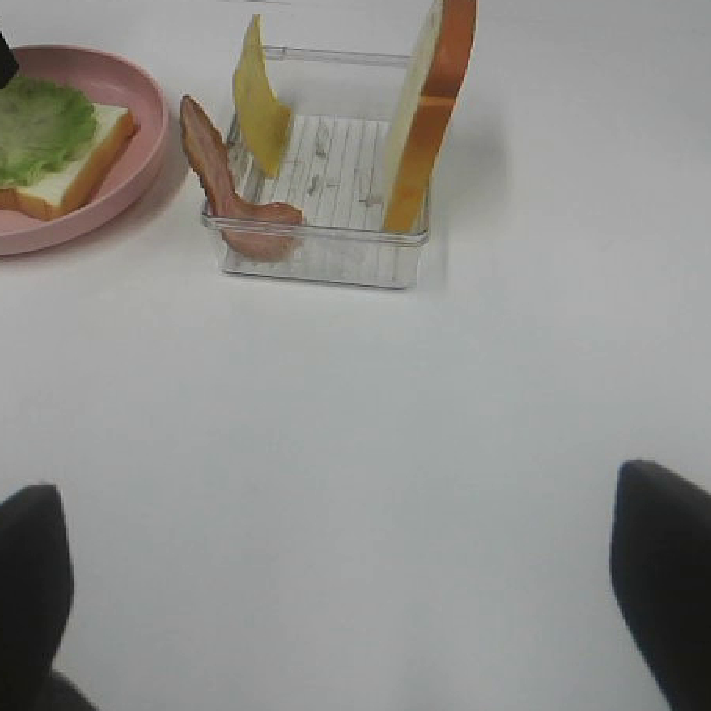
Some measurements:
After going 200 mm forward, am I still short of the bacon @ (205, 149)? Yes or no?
yes
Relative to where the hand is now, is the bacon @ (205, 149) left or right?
left
